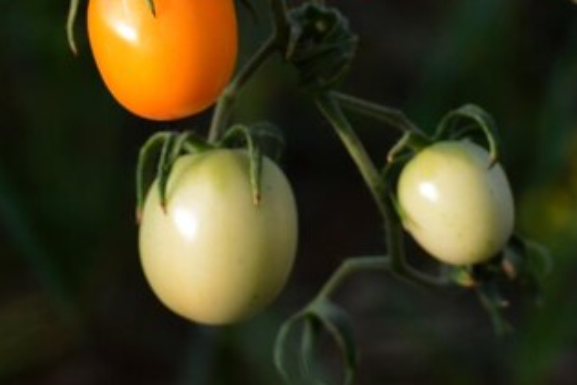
Query: Give me the depth of the unripe green tomato at 218,238. Use mm. Roughly is fine.
Result: 481 mm
Query: What's the camera's distance to the surface at 479,159? Use mm. Roughly is fine.
Result: 492 mm
Query: depth from camera for the surface at 188,223
Use mm. Roughly is fine.
Result: 484 mm
